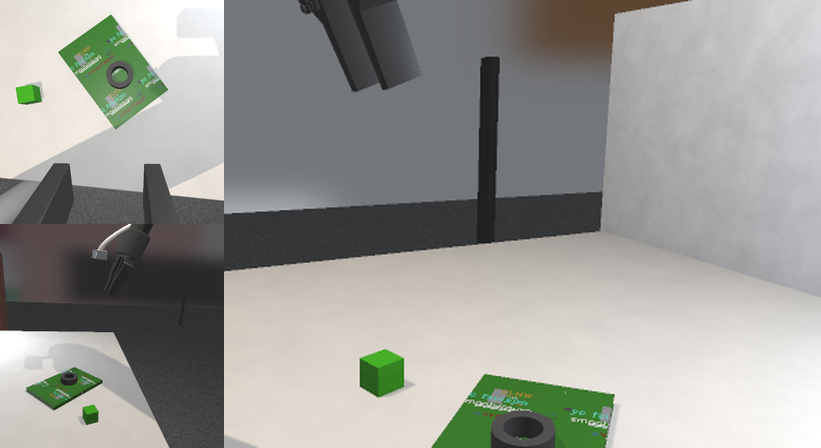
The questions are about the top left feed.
### What distance separates the surface at (x=112, y=110) from the camera, in cm? Tell me briefly.
Somewhere near 36.8 cm.

### What distance separates the book at (x=95, y=62) from the camera, in cm? Tell me briefly.
Somewhere near 37.3 cm.

### What distance separates the block at (x=28, y=94) from the camera, in cm? Tell me briefly.
Somewhere near 35.9 cm.

### What distance separates the surface at (x=198, y=69) from the camera, in cm? Tell me briefly.
Somewhere near 37.0 cm.

### What distance separates the surface at (x=106, y=17) from the camera, in cm? Tell me briefly.
Somewhere near 38.5 cm.

### What distance separates the surface at (x=42, y=36) from the camera, in cm? Tell me briefly.
Somewhere near 39.3 cm.

### Report the depth value at the surface at (x=144, y=150). (in cm) Tell me briefly.
37.3 cm or so.

### The surface at (x=117, y=175) is how far from the camera, in cm? Tell me briefly.
Around 37.5 cm.

